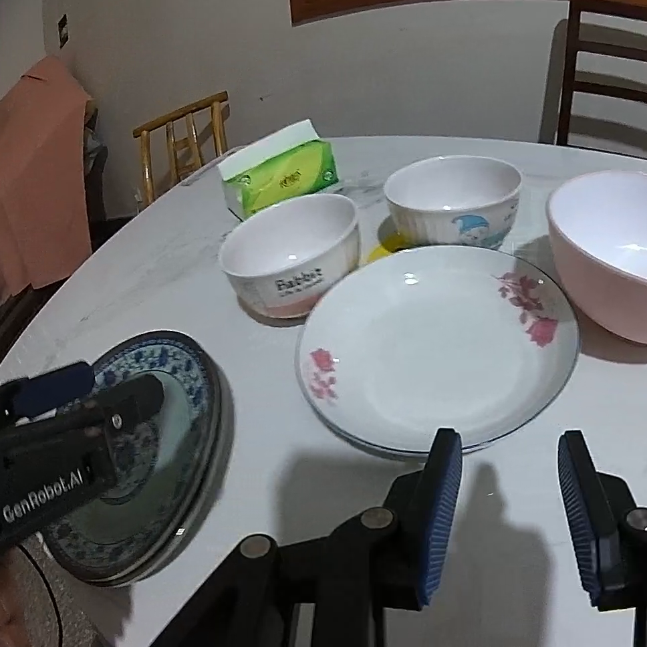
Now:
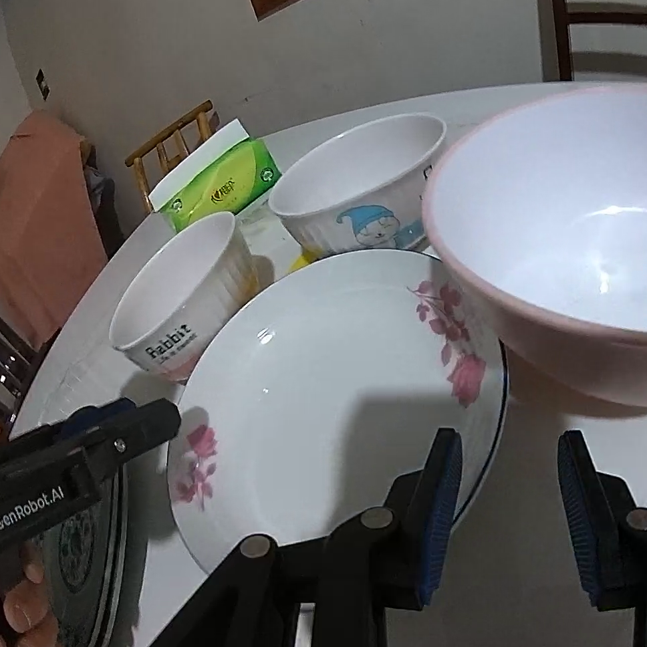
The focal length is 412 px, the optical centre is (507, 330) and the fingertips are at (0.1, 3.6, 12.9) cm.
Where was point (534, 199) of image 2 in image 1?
[587, 232]
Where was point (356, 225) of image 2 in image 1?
[463, 227]
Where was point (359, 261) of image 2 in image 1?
[460, 252]
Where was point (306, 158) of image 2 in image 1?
[408, 170]
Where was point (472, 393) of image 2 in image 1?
[548, 337]
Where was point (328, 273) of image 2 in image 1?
[434, 257]
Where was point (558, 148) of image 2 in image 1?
[603, 203]
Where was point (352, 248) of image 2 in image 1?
[453, 243]
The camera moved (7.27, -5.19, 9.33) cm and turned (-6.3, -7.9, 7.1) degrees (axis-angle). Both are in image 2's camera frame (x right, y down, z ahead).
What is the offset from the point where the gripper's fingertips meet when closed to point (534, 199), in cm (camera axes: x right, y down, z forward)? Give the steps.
In image 1: (587, 232)
Lens distortion: small
Without the rotation = (587, 232) rotated by (6.3, 7.9, -7.1) degrees = (635, 165)
Parallax in x = 635 - 534 = 101 px
Pixels from centre = 635 - 507 = 128 px
Depth = (focal length * move right - pixels from centre * move ahead) / parallax = (412 * 7.27 - 128 * 9.33) / 101 = (2995.24 - 1194.24) / 101 = 1801 / 101 = 17.8 cm
Right of the camera ≈ 1.2 cm
Down from the camera ≈ -5.9 cm
From the fingertips = (right, down, depth) - fingertips = (1.2, -5.9, 17.8) - (0.1, 3.6, 12.9) = (1.1, -9.5, 4.9) cm
Between the fingers? no
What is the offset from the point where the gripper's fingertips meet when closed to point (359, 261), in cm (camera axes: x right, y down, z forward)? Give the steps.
In image 1: (460, 252)
Lens distortion: small
Without the rotation = (460, 252) rotated by (6.3, 7.9, -7.1) degrees = (504, 208)
Parallax in x = 504 - 359 = 145 px
Pixels from centre = 504 - 507 = -3 px
Depth = (focal length * move right - pixels from centre * move ahead) / parallax = (412 * 7.27 - (-3) * 9.33) / 145 = (2995.24 - (-27.99)) / 145 = 3023.23 / 145 = 20.8 cm
Right of the camera ≈ -7.9 cm
Down from the camera ≈ -3.7 cm
From the fingertips = (right, down, depth) - fingertips = (-7.9, -3.7, 20.8) - (0.1, 3.6, 12.9) = (-8.0, -7.3, 7.9) cm
Between the fingers? no
